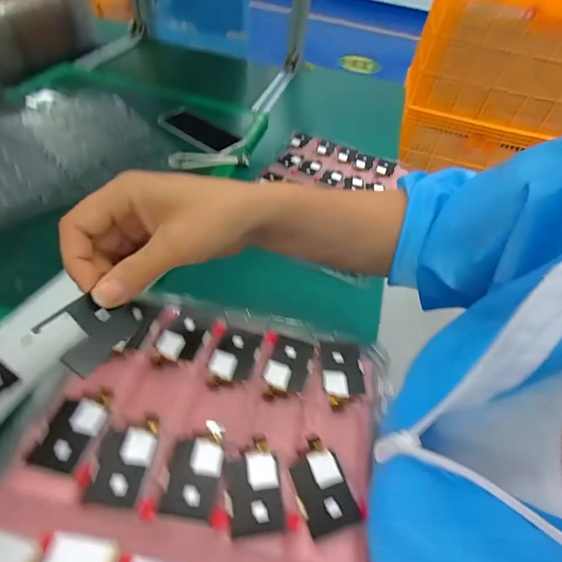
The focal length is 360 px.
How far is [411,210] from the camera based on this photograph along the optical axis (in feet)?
1.032

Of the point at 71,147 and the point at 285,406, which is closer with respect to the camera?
the point at 285,406

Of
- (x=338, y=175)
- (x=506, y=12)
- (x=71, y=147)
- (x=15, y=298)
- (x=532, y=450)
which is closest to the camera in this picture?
(x=532, y=450)

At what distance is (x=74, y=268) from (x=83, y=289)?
0.012m

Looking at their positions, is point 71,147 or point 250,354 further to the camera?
point 71,147

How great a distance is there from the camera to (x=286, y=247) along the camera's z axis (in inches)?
10.89

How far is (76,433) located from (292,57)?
3.295ft

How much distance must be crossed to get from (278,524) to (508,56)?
1501 millimetres

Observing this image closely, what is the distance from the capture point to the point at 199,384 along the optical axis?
0.905ft

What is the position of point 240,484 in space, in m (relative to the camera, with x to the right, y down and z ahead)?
(-0.026, 0.130, 0.233)

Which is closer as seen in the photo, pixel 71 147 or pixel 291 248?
pixel 291 248

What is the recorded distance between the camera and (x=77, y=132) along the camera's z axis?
570 millimetres

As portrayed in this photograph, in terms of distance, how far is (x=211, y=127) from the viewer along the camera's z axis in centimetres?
67.4

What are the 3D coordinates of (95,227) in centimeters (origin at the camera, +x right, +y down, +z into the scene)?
(-10.4, -3.0, 20.3)

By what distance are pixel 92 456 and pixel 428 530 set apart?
0.199 meters

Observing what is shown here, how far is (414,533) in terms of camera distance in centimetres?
17.4

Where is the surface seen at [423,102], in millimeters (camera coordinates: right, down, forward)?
(514, -645, 1315)

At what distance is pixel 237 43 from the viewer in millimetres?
1037

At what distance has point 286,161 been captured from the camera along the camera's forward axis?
0.649 m

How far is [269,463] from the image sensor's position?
24.3 cm

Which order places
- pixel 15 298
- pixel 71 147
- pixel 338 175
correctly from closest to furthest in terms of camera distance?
pixel 15 298
pixel 71 147
pixel 338 175

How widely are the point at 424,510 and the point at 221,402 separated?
0.487 ft

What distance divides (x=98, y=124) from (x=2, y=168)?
0.158 metres
